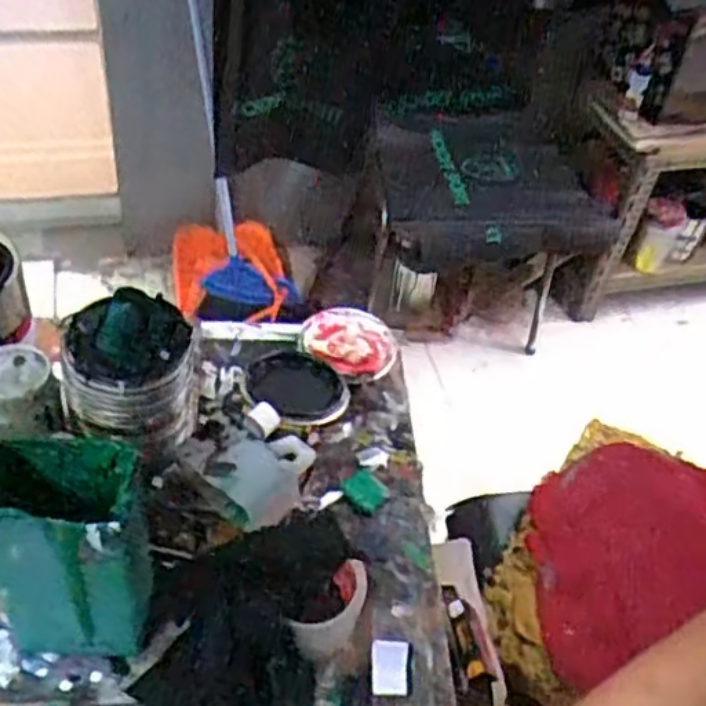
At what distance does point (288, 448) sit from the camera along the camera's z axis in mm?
716

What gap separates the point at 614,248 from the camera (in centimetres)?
204.9

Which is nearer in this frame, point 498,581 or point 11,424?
point 11,424

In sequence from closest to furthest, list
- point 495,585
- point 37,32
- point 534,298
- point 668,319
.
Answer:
point 495,585 → point 37,32 → point 534,298 → point 668,319

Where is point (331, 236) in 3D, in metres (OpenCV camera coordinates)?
(-0.055, -0.298, 2.095)

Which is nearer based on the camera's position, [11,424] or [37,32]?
[11,424]

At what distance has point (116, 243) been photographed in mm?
2376

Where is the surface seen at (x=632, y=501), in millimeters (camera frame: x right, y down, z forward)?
(367, 195, 1085)

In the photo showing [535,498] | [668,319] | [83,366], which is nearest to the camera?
[83,366]

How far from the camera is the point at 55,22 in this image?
179.2 centimetres

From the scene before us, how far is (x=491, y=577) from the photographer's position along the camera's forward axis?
3.165ft

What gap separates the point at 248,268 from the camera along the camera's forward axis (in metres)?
2.134

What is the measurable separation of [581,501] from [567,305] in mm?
1140

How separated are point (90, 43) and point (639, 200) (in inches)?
52.36

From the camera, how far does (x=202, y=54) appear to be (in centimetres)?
163.8

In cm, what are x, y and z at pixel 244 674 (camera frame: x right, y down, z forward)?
(-8.3, 24.7, 63.3)

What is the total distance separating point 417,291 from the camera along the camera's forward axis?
2.120m

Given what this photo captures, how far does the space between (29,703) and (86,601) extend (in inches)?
4.38

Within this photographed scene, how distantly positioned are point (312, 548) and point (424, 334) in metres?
1.590

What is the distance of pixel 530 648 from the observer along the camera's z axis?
894 mm

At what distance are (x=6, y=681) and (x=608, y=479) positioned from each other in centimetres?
77.4

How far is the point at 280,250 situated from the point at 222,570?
160.7 cm

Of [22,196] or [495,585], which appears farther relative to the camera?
[22,196]
